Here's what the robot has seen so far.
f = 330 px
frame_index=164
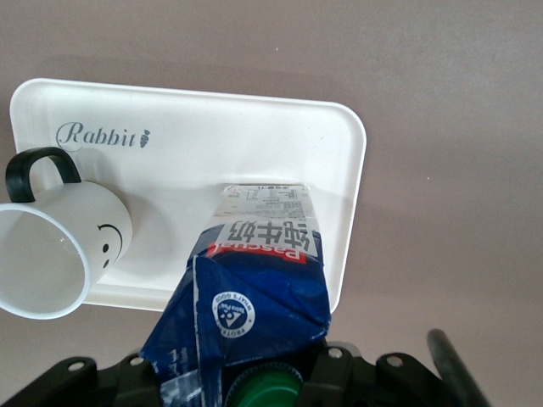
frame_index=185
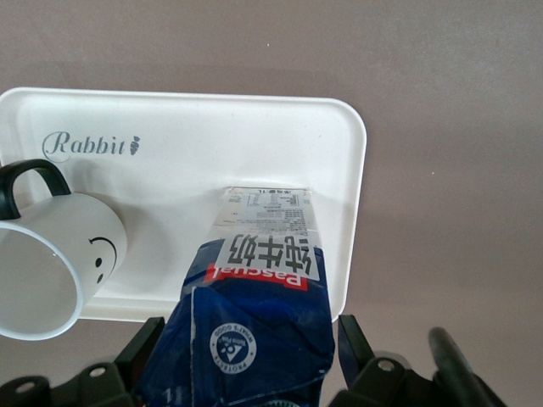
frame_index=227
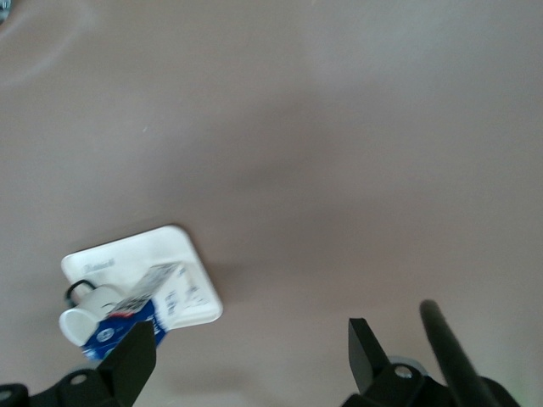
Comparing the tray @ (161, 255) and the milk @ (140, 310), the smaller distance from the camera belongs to the milk.
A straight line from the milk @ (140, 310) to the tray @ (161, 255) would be 14.2 cm long.
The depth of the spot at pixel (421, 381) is 10.0 cm.
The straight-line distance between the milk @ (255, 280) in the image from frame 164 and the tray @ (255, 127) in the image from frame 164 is 18.2 cm.
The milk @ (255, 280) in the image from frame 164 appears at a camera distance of 12.9 cm.
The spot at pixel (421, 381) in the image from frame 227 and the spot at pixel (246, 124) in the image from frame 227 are 45.9 cm apart.
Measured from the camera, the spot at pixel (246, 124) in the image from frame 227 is 51.3 cm away.
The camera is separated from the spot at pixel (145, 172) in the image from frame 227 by 57.9 cm.
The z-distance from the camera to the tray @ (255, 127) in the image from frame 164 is 28.3 cm.
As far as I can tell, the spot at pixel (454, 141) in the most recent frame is 46.6 cm from the camera.
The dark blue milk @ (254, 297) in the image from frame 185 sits 13.1 cm from the camera.
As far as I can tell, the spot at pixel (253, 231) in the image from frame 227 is 58.3 cm from the camera.
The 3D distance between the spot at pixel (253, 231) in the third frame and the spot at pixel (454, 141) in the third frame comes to 34.6 cm.
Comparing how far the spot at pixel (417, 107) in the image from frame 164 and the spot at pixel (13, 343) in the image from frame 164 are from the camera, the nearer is the spot at pixel (417, 107) in the image from frame 164.
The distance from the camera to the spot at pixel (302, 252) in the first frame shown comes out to 15.2 cm.
